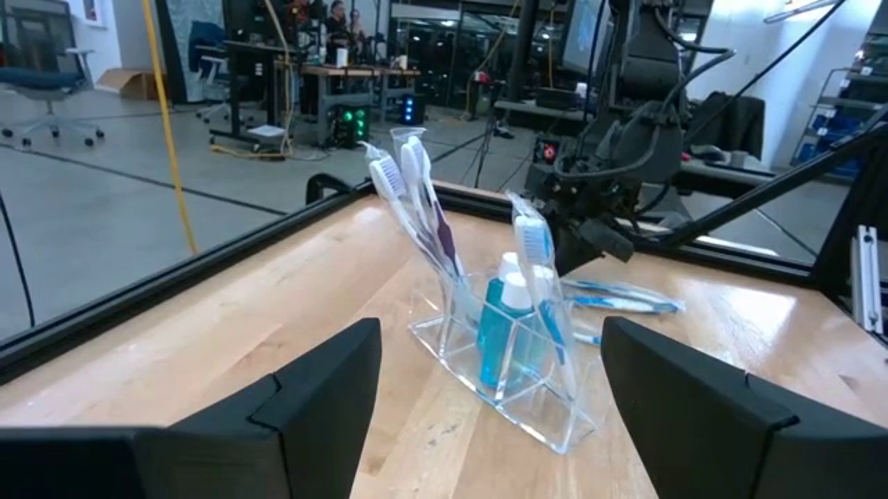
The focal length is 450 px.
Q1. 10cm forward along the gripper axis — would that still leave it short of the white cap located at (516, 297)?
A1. yes

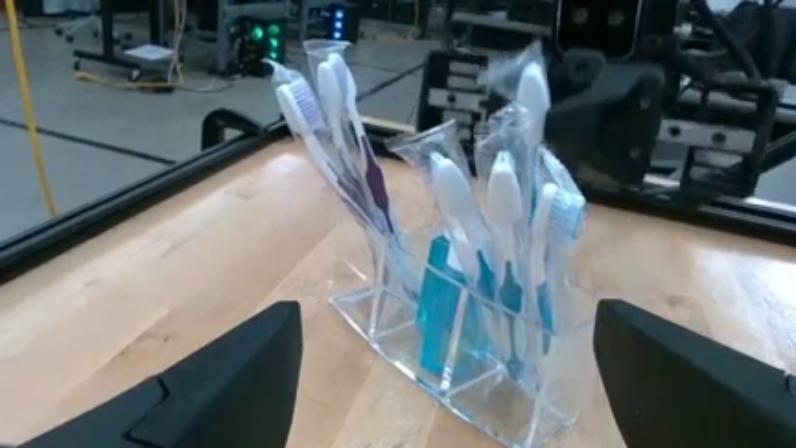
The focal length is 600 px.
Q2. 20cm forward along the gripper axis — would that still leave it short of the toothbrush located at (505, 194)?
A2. no

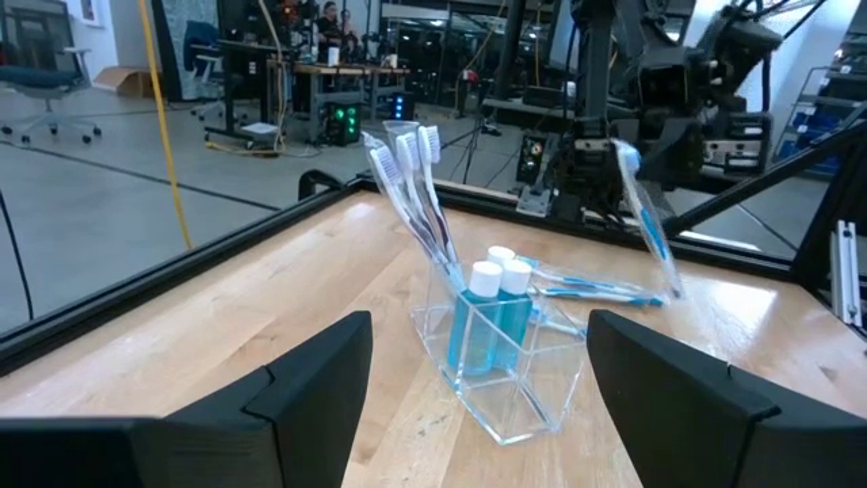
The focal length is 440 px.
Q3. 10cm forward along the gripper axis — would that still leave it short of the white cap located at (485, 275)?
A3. yes

